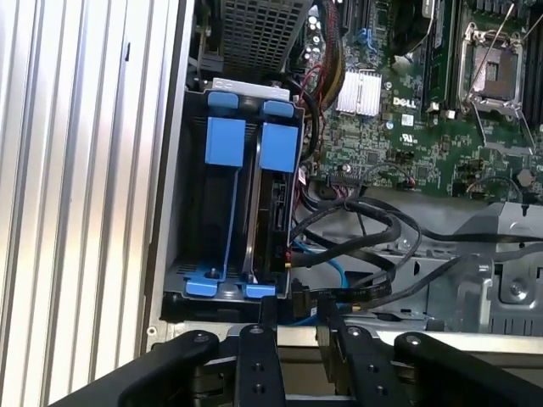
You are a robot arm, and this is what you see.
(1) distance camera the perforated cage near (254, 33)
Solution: 22.6cm
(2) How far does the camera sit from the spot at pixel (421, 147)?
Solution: 35.4cm
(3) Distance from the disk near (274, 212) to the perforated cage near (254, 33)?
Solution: 12.6cm
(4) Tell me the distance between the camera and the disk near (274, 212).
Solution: 19.3cm
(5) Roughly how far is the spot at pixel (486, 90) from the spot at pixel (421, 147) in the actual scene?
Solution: 10.2cm
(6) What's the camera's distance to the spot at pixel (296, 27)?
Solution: 21.5cm
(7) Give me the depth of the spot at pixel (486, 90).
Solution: 36.5cm
